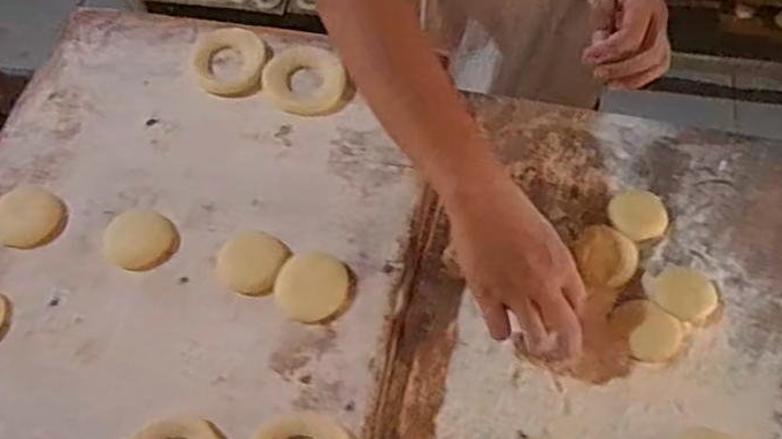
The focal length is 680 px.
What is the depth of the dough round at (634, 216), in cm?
68.1
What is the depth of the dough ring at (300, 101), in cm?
70.0
